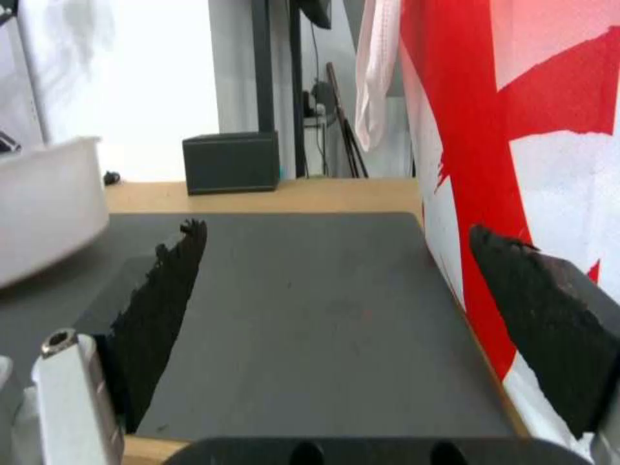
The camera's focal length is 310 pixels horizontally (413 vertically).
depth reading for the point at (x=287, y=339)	29.0 centimeters
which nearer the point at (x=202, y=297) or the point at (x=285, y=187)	the point at (x=202, y=297)
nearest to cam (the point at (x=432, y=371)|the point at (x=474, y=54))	the point at (x=474, y=54)
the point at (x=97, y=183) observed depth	43.7 centimeters
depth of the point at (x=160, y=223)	56.9 centimeters
